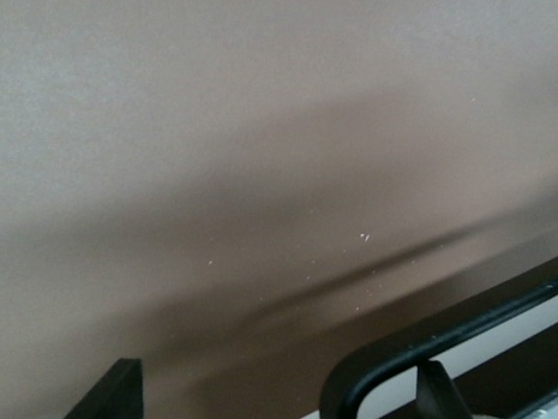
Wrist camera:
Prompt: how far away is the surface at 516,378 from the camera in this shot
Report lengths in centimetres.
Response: It's about 17.1 cm away.

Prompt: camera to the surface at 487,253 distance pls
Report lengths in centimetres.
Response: 34.0 cm or so.

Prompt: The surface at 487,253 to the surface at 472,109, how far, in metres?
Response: That's roughly 0.108 m.

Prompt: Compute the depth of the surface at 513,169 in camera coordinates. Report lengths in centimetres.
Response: 33.7 cm, roughly.

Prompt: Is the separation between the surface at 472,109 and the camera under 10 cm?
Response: no

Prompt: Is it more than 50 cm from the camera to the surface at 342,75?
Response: no

